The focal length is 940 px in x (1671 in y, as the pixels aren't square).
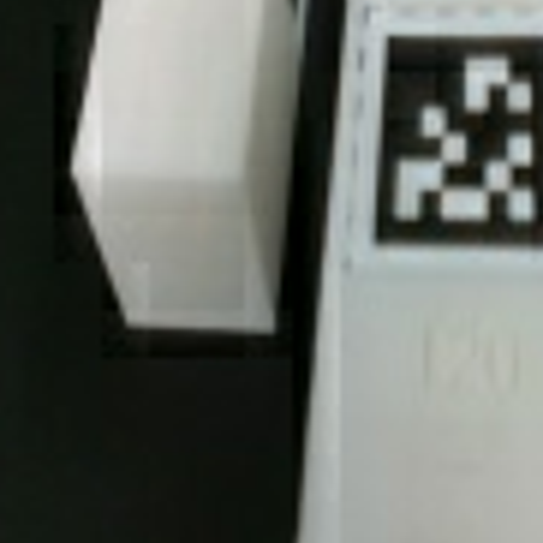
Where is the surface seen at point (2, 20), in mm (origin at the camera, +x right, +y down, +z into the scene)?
(-61, -32, 226)

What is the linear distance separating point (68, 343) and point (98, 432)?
1.4cm

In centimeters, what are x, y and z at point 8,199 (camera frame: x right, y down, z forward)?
(-5.5, -0.9, 21.0)

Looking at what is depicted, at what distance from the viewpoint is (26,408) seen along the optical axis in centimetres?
19.2

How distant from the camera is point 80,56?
219mm

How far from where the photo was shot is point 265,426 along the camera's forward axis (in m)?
0.180

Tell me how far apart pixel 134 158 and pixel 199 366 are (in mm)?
31

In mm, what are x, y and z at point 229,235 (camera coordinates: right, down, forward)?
(-7, -4, 166)

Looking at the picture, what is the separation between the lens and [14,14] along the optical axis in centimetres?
22.6

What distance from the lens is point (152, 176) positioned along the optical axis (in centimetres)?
16.5

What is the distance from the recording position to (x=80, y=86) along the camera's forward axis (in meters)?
0.216

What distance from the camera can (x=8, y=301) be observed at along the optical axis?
0.660 feet

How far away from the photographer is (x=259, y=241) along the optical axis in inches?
6.69

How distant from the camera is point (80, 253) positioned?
0.201 m

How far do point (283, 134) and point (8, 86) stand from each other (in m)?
0.069
